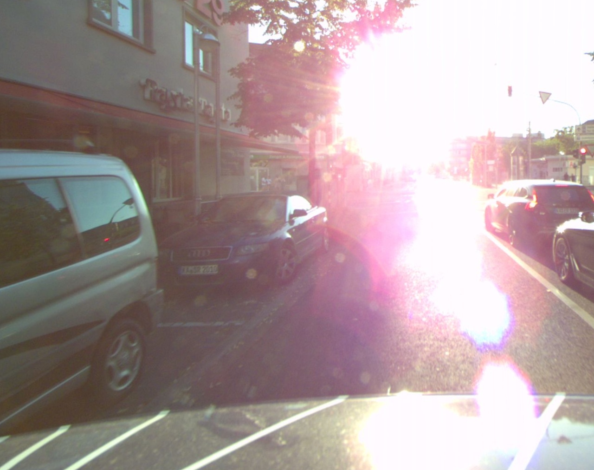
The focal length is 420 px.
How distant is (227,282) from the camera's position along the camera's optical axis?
19.5 ft

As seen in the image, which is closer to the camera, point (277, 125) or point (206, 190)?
point (277, 125)

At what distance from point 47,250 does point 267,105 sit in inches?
380

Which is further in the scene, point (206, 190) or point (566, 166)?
point (566, 166)

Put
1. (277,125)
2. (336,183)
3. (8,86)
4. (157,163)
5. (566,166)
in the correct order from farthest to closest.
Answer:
(566,166) > (336,183) > (157,163) > (277,125) > (8,86)

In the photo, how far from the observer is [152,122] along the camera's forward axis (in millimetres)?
11034

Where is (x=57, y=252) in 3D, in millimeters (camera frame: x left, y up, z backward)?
(1379, -79, -3155)

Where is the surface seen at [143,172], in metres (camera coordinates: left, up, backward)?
(3.40, 1.54, -11.40)

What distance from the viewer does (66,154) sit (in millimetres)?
9696

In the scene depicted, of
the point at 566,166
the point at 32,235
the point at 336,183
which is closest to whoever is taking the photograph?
the point at 32,235

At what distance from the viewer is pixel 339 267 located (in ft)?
27.5

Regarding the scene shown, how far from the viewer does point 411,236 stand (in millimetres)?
11652

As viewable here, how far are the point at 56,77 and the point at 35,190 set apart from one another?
23.1 ft

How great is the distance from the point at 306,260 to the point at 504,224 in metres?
4.59

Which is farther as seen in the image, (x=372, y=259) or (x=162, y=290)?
(x=372, y=259)

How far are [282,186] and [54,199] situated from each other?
37417mm

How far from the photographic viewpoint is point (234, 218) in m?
7.43

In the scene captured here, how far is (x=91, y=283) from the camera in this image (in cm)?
329

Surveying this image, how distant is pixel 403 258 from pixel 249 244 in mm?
3594

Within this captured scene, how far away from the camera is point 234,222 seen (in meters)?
8.64

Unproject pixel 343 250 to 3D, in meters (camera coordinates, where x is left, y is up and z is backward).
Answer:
(-1.18, -0.36, -10.12)

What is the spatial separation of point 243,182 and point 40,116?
10630 mm

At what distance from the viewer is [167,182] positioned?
12.8 metres
